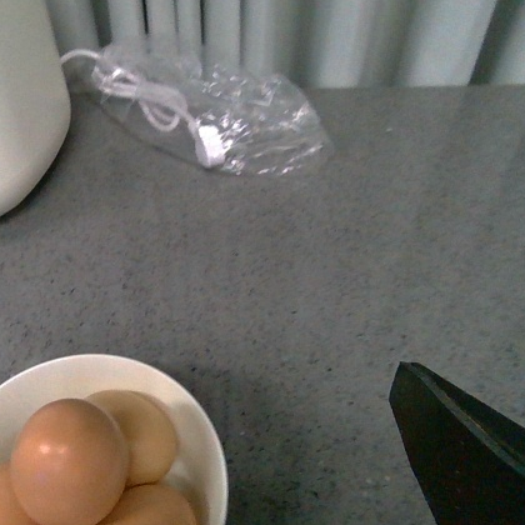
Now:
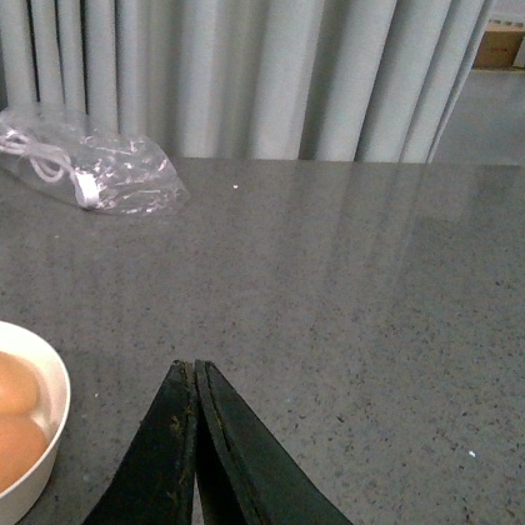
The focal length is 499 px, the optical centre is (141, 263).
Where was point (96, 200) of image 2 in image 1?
[222, 161]
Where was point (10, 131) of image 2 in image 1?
[117, 70]
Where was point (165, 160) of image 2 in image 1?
[304, 105]
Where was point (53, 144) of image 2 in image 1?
[165, 85]
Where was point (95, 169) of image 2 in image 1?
[222, 123]
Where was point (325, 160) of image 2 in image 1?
[510, 84]
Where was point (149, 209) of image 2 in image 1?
[285, 169]
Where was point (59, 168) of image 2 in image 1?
[174, 114]
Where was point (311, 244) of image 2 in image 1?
[499, 216]
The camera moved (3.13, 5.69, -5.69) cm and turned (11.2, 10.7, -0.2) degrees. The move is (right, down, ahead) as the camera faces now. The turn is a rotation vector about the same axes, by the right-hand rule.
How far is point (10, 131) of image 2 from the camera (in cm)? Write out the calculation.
Same point in image 1: (117, 70)
Lens distortion: small
Without the rotation = (117, 70) rotated by (-11.2, -10.7, 0.2) degrees = (26, 172)
Parallax in y = 172 - 131 = 41 px
Pixels from centre = 172 - 263 = -91 px
Depth = (focal length * move down - pixels from centre * move ahead) / parallax = (499 * 5.69 - (-91) * (-5.69)) / 41 = (2839.31 - 517.79) / 41 = 2321.52 / 41 = 56.6 cm
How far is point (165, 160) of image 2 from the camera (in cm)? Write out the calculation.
Same point in image 1: (304, 105)
Lens distortion: small
Without the rotation = (304, 105) rotated by (-11.2, -10.7, 0.2) degrees = (201, 212)
Parallax in y = 212 - 160 = 52 px
Pixels from centre = 212 - 263 = -51 px
Depth = (focal length * move down - pixels from centre * move ahead) / parallax = (499 * 5.69 - (-51) * (-5.69)) / 52 = (2839.31 - 290.19) / 52 = 2549.12 / 52 = 49.0 cm
